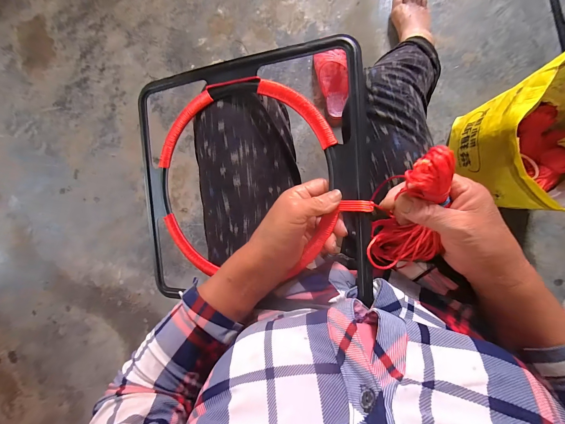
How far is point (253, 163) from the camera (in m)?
0.33
